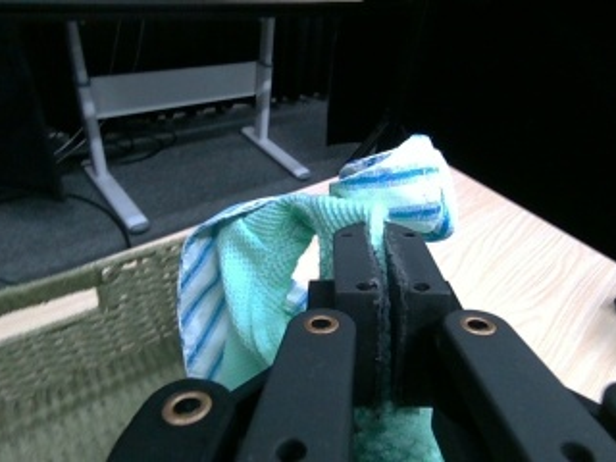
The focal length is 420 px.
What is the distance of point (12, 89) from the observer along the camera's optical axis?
1.189 m

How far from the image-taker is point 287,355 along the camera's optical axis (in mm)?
64

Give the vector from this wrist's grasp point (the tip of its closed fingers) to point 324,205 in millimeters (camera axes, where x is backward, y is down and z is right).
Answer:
(-15, -15, -12)

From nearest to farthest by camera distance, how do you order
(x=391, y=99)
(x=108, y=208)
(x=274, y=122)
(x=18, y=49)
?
(x=18, y=49) < (x=108, y=208) < (x=391, y=99) < (x=274, y=122)

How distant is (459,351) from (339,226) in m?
0.064

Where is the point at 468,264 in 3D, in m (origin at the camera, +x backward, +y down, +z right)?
(-0.556, 0.046, 0.220)

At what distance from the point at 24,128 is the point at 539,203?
5.274 ft

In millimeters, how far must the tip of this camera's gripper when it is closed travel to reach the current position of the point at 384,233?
8

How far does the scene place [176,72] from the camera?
1.688m

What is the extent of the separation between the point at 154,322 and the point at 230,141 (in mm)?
1799

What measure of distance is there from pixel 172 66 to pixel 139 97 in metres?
0.322

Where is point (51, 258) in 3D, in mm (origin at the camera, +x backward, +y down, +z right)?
(-1376, 88, -811)

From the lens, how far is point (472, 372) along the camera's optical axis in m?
0.059

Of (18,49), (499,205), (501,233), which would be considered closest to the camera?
(501,233)

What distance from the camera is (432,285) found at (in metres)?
0.080

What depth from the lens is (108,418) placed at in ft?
1.139

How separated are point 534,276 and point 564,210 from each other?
896mm

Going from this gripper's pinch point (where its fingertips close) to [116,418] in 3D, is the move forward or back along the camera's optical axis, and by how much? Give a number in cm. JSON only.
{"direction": "forward", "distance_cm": 23.5}

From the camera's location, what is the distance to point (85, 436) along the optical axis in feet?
1.101

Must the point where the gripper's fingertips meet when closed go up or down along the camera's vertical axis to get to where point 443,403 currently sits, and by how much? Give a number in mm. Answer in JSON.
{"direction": "down", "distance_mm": 24}

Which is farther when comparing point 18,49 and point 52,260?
point 52,260

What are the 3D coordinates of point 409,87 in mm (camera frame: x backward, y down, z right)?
(-1654, -577, 408)

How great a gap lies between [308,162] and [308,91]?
77.2cm

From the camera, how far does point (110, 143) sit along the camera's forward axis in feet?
6.336

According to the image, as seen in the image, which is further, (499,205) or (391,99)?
(391,99)

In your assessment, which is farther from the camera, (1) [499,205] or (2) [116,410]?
(1) [499,205]

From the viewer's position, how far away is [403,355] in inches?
3.18
